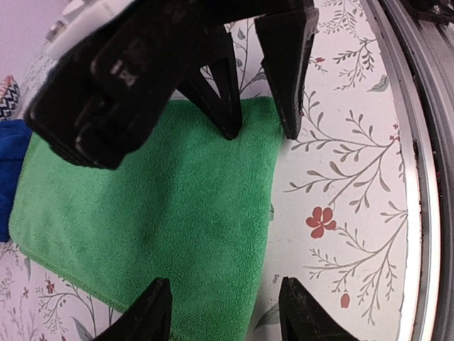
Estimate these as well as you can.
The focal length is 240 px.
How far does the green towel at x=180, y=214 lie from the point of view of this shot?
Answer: 14.3 cm
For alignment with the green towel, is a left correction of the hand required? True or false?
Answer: true
